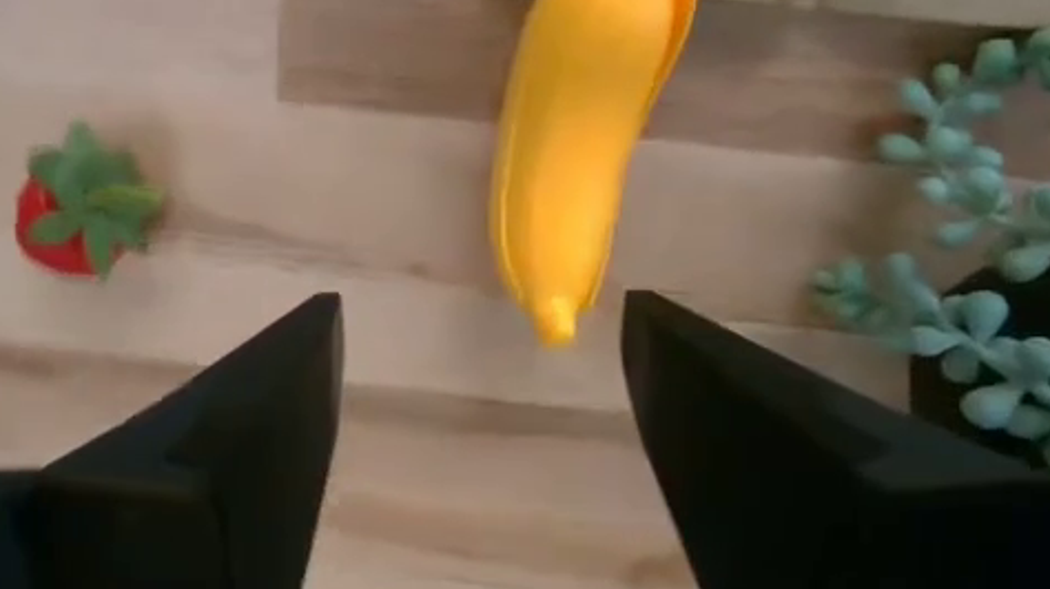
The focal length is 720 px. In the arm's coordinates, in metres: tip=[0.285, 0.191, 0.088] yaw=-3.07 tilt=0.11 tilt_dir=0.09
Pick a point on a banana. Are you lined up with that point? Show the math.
Banana: at (592, 105)
Going straight down, the gripper lands at: (499, 178)
Error right in the image ≈ 0.019 m
Error up in the image ≈ 0.019 m
Image right, in the arm's axes = (cos(yaw), sin(yaw)) = (cos(-3.07), sin(-3.07)) = (-0.997, -0.072)
Image up, in the arm's axes = (-sin(yaw), cos(yaw)) = (0.072, -0.997)
Move = error right × image right + error up × image up = 0.019 × (-0.997, -0.072) + 0.019 × (0.072, -0.997) = (-0.018, -0.020) m
Target = tip + move = (0.285, 0.191) + (-0.018, -0.020) = (0.267, 0.171) m
Length of the move = √((-0.018)² + (-0.020)²) = 0.027 m
Lined up (within 0.02 m)? 0.027 ≥ 0.02, so no
